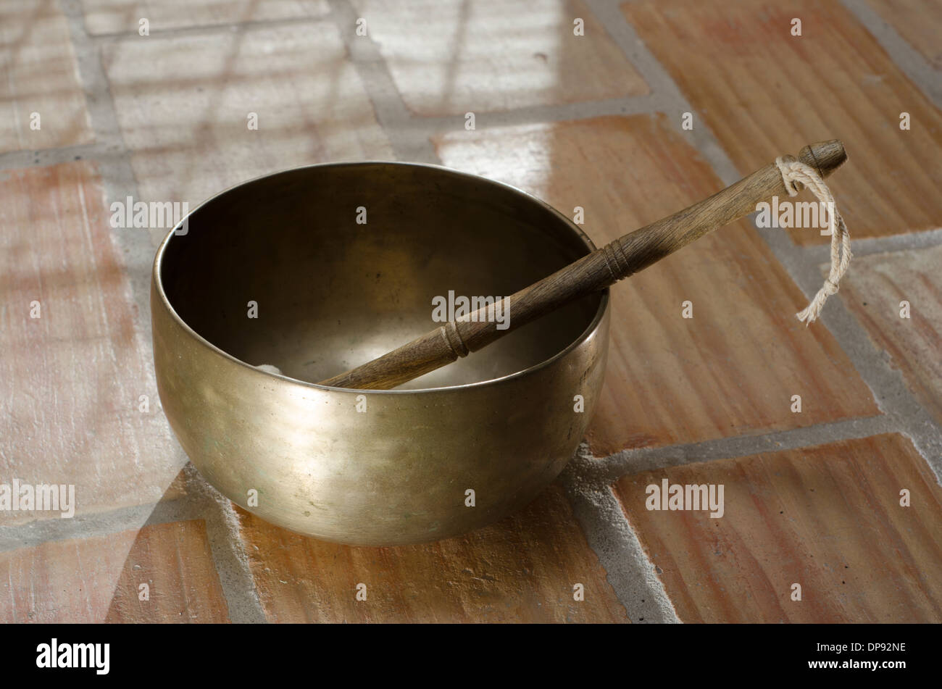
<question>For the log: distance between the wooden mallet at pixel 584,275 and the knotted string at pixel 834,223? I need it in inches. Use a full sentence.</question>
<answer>As the crow flies, the wooden mallet at pixel 584,275 to the knotted string at pixel 834,223 is 4.3 inches.</answer>
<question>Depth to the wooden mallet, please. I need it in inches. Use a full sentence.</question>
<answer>The camera is separated from the wooden mallet by 29.5 inches.</answer>
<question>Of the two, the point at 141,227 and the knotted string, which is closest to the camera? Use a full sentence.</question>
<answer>The point at 141,227 and the knotted string differ in depth, and the closer of them is the knotted string.</answer>
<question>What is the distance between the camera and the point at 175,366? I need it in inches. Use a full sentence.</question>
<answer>The distance between the lens and the point at 175,366 is 28.8 inches.</answer>
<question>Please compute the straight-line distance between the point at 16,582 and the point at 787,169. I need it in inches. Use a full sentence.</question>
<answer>The actual distance between the point at 16,582 and the point at 787,169 is close to 14.6 inches.</answer>
